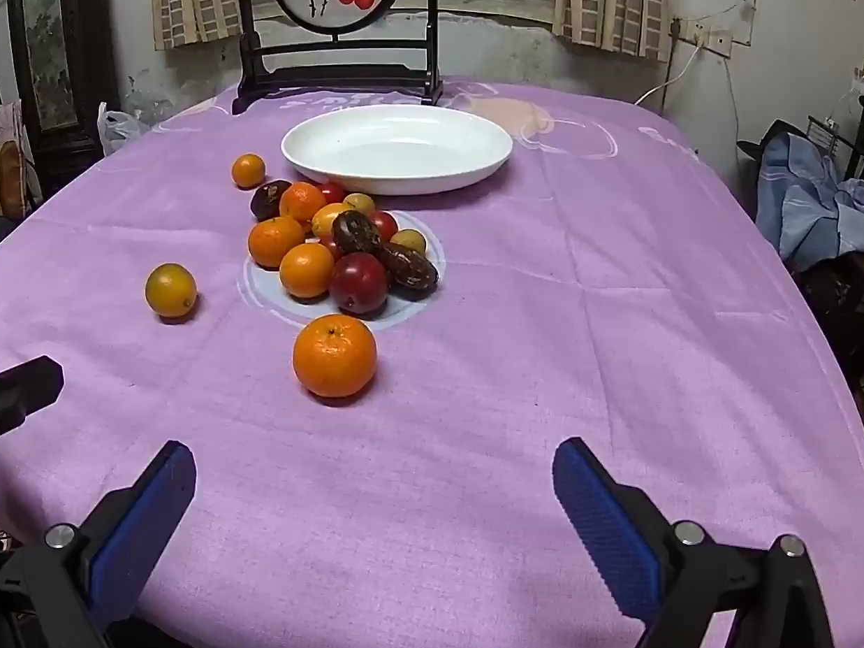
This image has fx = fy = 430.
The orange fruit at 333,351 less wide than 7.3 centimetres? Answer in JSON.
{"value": true}
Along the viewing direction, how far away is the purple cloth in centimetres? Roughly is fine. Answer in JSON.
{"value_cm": 16}
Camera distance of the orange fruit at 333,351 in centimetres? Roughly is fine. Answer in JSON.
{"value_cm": 22}
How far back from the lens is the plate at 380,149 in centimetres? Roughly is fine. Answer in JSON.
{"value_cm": 49}
